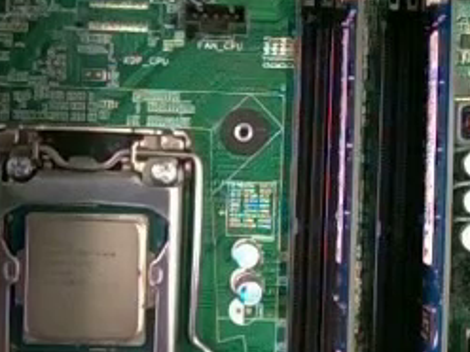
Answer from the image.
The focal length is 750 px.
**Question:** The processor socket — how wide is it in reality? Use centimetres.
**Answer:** Maybe 3.0 centimeters.

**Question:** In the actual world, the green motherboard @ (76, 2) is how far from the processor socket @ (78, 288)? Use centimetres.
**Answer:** About 7.2 centimeters, straight-line.

